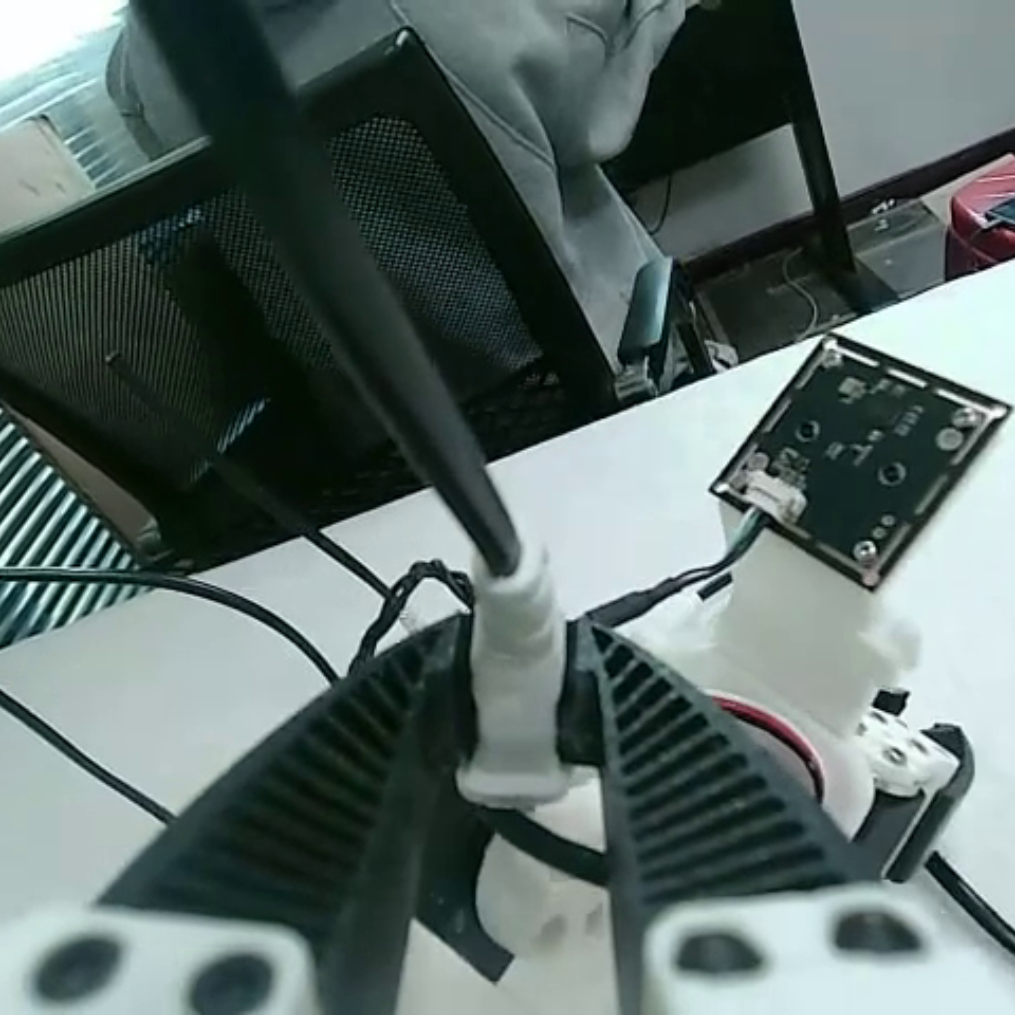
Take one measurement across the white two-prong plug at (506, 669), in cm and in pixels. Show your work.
Real span: about 1.2 cm
Endpoints: (470, 669), (565, 669)
Span in pixels = 565 - 470 = 95 px
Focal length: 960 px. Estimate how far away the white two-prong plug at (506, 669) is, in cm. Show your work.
Depth = focal length * real span / span in pixels = 960 * 1.2 / 95 = 12.1 cm
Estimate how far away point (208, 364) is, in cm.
69.0
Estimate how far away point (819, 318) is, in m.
1.46
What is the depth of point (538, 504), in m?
0.46
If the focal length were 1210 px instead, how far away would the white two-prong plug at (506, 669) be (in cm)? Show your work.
Depth = focal length * real span / span in pixels = 1210 * 1.2 / 95 = 15.3 cm
